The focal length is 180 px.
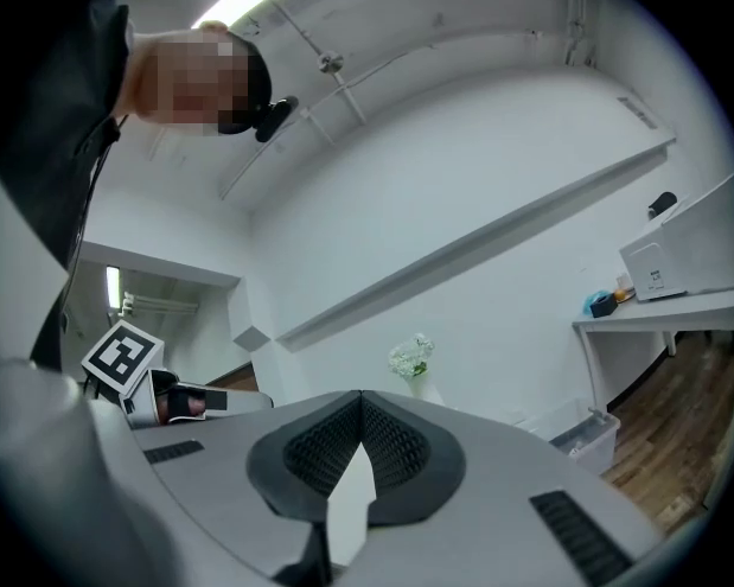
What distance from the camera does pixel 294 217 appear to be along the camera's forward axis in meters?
1.564

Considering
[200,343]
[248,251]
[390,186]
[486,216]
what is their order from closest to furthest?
[486,216], [390,186], [248,251], [200,343]

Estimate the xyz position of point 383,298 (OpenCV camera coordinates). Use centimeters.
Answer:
(11.4, 3.3, 122.6)

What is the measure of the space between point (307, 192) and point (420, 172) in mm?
1048

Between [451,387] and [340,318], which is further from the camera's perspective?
[340,318]

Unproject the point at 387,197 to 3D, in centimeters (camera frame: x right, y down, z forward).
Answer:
(14.4, -68.3, 118.6)

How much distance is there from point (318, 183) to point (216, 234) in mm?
1133

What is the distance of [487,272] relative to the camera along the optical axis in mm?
967

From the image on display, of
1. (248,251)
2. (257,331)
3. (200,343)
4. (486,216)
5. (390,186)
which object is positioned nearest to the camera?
(486,216)

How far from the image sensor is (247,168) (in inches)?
57.12

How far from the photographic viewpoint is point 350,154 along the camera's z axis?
1.420 meters

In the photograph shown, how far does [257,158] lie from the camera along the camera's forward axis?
142.0 cm

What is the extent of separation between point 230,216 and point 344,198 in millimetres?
1422

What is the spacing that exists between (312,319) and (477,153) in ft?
5.567

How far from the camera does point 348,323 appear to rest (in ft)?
4.339

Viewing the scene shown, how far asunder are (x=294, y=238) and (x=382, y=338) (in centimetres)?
114.6

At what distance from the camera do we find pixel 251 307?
4.579 feet

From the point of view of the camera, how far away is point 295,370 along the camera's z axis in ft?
4.784

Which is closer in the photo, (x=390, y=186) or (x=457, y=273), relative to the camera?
(x=457, y=273)

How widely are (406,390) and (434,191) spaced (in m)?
1.315

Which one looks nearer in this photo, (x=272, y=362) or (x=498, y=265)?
(x=498, y=265)

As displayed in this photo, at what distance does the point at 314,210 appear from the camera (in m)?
1.462

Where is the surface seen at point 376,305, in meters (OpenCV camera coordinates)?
(0.066, 0.083, 1.243)
